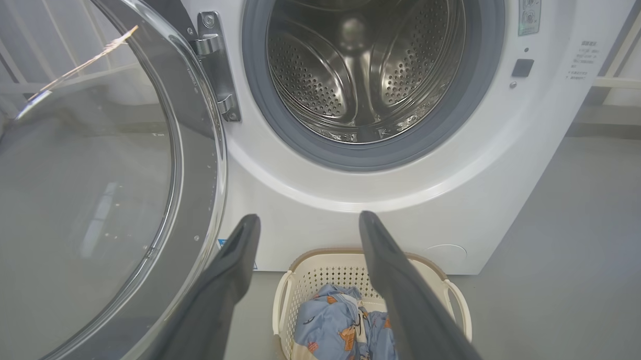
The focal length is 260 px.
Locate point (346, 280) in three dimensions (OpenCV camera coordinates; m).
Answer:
(0.053, 0.208, 0.540)

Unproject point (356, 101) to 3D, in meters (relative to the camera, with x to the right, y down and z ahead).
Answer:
(0.090, -0.196, 0.646)

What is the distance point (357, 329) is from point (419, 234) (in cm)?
20.2

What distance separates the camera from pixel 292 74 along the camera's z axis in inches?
23.08

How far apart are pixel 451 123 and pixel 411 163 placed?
3.29 inches

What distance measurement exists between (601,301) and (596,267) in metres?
0.103

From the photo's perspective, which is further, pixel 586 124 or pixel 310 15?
pixel 586 124

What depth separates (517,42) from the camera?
0.985ft

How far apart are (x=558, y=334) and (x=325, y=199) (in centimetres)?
51.5

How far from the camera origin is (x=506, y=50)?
30.8 cm

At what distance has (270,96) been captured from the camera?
0.356m

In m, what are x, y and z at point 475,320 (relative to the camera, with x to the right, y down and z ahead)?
(0.306, 0.277, 0.513)

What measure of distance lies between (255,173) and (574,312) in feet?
2.270

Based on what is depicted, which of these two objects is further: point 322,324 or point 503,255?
point 503,255

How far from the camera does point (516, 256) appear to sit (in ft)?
2.070

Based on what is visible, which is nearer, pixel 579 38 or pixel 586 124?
pixel 579 38

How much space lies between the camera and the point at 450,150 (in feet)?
1.307

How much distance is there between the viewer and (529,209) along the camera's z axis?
0.752 m

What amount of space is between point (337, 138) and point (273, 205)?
16.3cm

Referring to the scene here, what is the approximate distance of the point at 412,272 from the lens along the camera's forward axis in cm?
7.7

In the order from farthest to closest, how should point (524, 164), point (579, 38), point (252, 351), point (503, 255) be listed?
point (503, 255)
point (252, 351)
point (524, 164)
point (579, 38)

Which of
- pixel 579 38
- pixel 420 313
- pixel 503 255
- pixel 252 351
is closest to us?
pixel 420 313

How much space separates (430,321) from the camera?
0.210ft
